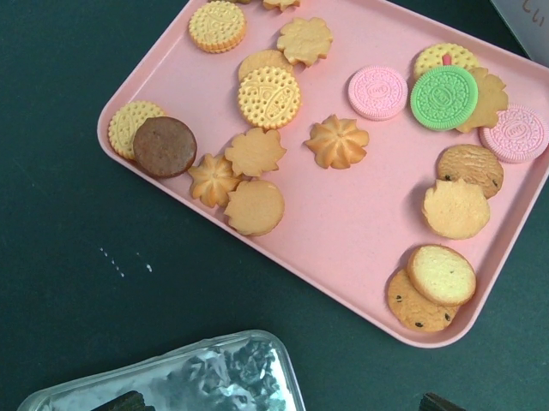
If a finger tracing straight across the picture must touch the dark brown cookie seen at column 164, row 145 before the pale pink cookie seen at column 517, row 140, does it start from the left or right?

left

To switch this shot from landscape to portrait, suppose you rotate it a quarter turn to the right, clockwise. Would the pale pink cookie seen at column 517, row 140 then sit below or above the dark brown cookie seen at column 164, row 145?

below

